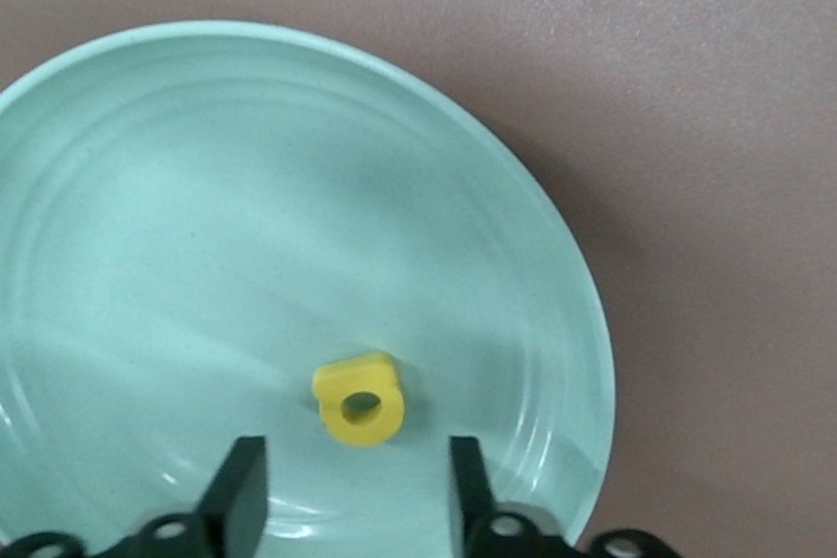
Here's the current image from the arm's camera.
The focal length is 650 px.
What lateral offset do the fingertips have to make up to be aligned with the green plate seen at [109, 253] in centimetres? Something like 7.4 centimeters left.
The green plate seen at [109, 253]: how far in front of the fingers, along the direction the hand points in centimetres? 3.0 centimeters from the fingertips.
